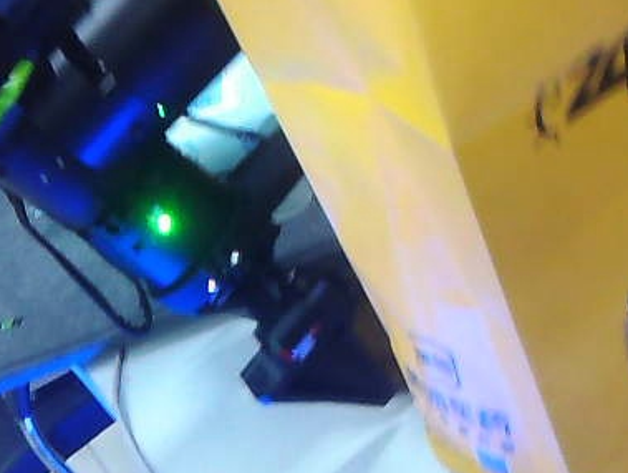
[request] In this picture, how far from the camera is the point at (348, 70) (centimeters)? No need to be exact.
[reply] 17
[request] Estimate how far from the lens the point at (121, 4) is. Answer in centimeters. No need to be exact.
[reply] 26
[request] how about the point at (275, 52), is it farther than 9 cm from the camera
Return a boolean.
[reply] true
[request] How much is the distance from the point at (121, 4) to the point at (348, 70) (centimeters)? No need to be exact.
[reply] 13
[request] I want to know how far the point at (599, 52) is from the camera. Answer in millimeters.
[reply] 153
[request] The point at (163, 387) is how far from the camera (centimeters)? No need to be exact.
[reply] 45
